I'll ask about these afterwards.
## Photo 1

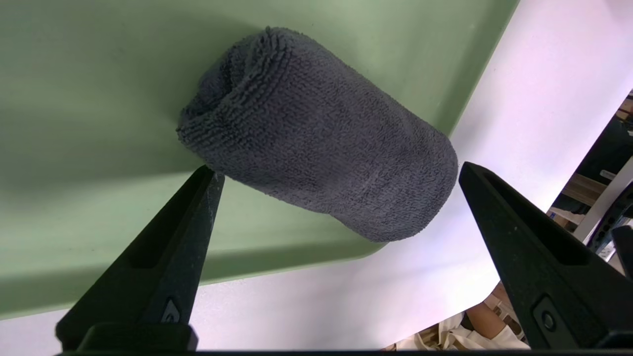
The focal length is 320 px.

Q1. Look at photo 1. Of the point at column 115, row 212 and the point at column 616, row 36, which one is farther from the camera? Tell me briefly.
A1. The point at column 616, row 36 is deeper.

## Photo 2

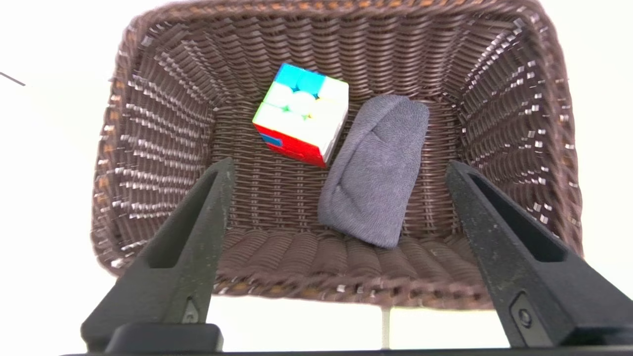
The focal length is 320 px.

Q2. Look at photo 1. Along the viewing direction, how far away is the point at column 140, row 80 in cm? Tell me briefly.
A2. It's roughly 10.2 centimetres from the lens.

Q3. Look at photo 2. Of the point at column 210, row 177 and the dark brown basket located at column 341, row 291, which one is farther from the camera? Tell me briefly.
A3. The dark brown basket located at column 341, row 291, by depth.

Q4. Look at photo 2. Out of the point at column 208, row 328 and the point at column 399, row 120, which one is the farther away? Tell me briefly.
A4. The point at column 399, row 120, I'd say.

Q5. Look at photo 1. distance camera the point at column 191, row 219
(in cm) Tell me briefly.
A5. Approximately 8.9 centimetres.

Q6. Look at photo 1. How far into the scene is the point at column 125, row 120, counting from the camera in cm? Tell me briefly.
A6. It's roughly 10.5 centimetres from the lens.

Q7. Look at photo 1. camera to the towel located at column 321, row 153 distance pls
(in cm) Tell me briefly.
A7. 9.5 centimetres.

